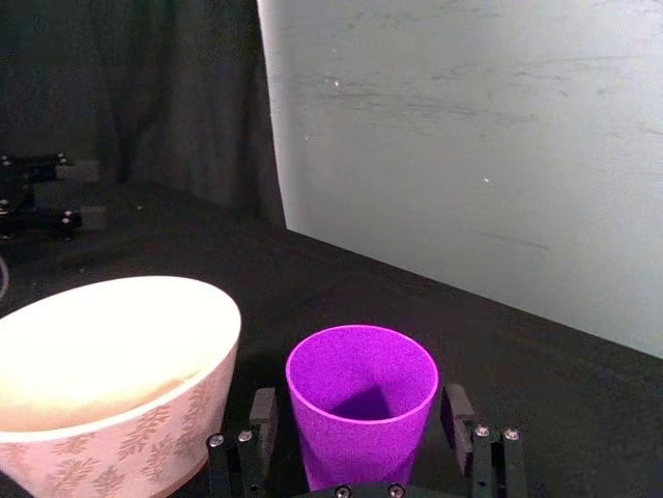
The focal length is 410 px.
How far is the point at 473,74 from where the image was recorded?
61.3 cm

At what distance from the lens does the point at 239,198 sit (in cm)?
90.3

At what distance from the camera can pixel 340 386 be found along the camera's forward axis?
166 millimetres

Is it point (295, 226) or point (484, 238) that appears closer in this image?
point (484, 238)

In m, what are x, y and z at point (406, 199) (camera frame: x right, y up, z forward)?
(0.141, 0.093, 0.761)

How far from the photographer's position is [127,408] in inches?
10.13

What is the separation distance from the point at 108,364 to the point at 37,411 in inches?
1.76

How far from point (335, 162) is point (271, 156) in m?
0.13

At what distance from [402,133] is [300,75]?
27.1 cm

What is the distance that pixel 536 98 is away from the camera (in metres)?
0.57

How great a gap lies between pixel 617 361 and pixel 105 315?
366 mm

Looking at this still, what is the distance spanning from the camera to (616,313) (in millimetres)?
582

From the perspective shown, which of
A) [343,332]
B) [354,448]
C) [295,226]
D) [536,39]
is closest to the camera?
[354,448]

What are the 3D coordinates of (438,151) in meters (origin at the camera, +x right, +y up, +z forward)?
(0.182, 0.165, 0.689)

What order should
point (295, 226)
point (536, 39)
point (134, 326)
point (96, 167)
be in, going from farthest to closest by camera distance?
point (295, 226) → point (536, 39) → point (96, 167) → point (134, 326)

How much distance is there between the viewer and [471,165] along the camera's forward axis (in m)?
0.66

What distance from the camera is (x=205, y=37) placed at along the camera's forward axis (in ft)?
2.64

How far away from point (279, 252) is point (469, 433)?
0.36 meters

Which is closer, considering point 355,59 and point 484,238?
point 484,238

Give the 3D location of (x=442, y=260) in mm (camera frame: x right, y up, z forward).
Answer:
(205, -21, 749)

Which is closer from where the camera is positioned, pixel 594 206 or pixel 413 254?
pixel 594 206

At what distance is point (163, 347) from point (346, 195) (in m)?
0.63

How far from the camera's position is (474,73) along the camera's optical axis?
61.2 cm
